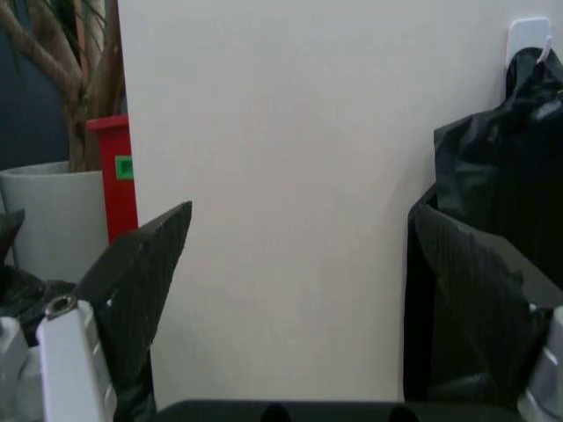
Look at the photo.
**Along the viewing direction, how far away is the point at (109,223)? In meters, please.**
about 0.658 meters

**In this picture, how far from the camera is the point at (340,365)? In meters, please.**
about 0.497 meters

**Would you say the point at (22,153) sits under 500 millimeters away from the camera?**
no

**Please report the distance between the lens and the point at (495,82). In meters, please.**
about 0.412 meters

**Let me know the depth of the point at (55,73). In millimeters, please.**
about 787 millimeters

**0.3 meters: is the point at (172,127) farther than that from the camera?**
yes

